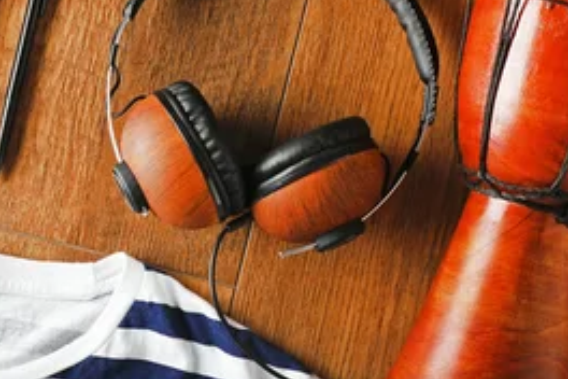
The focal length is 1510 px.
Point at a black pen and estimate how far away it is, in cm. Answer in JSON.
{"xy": [24, 48], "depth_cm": 88.0}
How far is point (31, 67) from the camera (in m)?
0.891
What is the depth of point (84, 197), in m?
0.887
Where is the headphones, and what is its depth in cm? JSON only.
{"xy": [295, 169], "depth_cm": 80.3}
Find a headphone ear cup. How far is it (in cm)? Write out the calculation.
Position in the image: (181, 158)
Edge pixels: (147, 97), (216, 220)
Span in the image = sqrt((216 - 147)^2 + (220 - 97)^2) = 141 px
True span: about 7.5 cm
Depth = focal length * true span / span in the image = 1510 * 7.5 / 141 = 80.3 cm
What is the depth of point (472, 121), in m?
0.817
